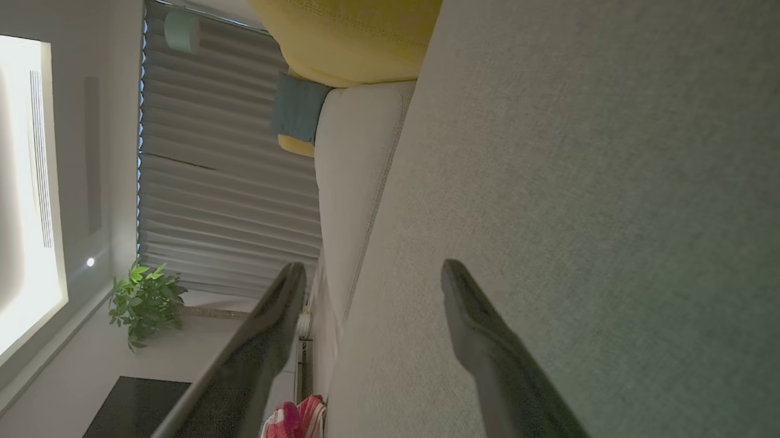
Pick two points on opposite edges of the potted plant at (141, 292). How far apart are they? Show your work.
Physical size: about 68.0 cm
Edge pixels: (130, 269), (160, 330)
Size in the image = sqrt((160 - 130)^2 + (330 - 269)^2) = 68 px
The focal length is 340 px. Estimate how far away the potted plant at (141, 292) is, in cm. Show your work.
Depth = focal length * physical size / size in the image = 340 * 68.0 / 68 = 340.0 cm
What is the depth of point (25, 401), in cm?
237.2
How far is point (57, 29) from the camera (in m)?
2.411
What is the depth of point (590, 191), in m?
0.136
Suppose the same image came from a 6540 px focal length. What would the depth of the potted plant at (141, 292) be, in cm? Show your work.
Depth = focal length * physical size / size in the image = 6540 * 68.0 / 68 = 6540.0 cm
